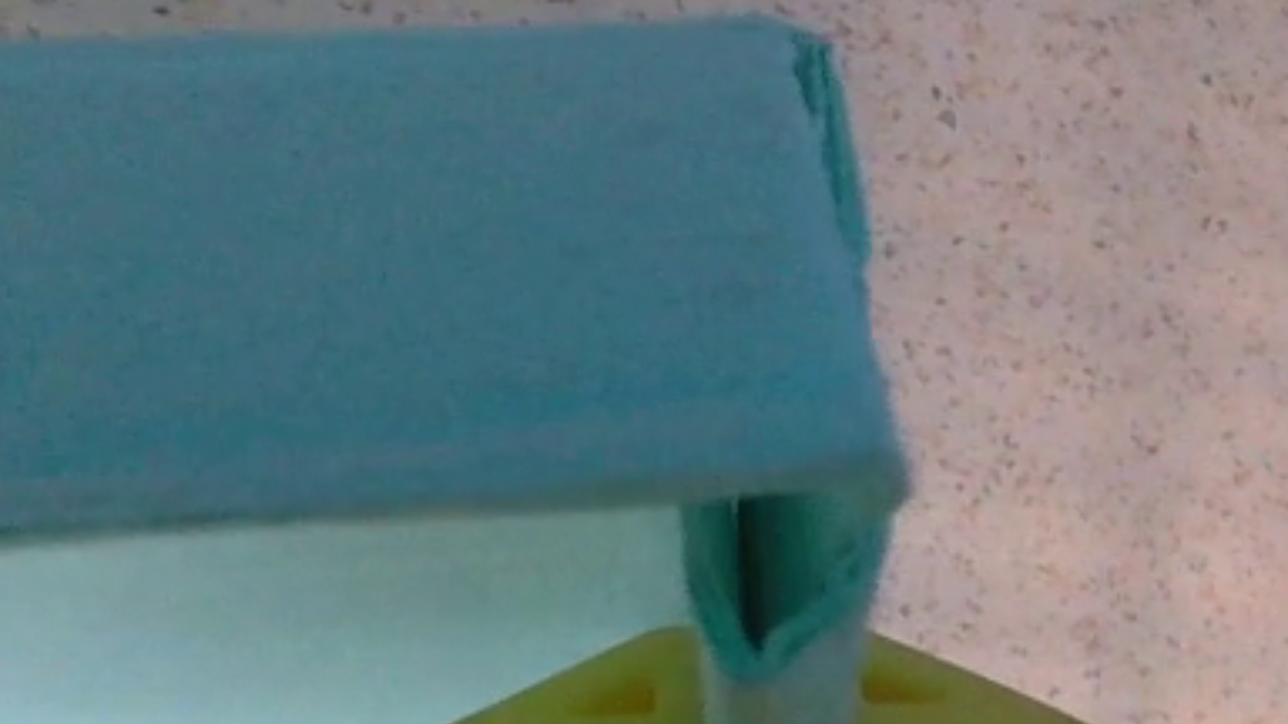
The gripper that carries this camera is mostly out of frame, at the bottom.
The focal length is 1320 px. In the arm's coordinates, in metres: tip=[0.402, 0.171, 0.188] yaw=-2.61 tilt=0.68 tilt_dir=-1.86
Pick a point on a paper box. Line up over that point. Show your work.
Paper box: pixel (236, 273)
Spot straight below the gripper: (280, 399)
Offset right in the image ≈ -0.039 m
Offset up in the image ≈ 0.033 m
Image right, in the arm's axes = (cos(yaw), sin(yaw)) = (cos(-2.61), sin(-2.61)) = (-0.862, -0.507)
Image up, in the arm's axes = (-sin(yaw), cos(yaw)) = (0.507, -0.862)
Move = offset right * image right + offset up * image up = -0.039 * (-0.862, -0.507) + 0.033 * (0.507, -0.862) = (0.050, -0.009) m
New position = tip + move = (0.402, 0.171) + (0.050, -0.009) = (0.452, 0.162) m
Length of the move = sqrt(0.050^2 + (-0.009)^2) = 0.051 m
Lined up already (within 0.02 m)? 0.051 >= 0.02, so no
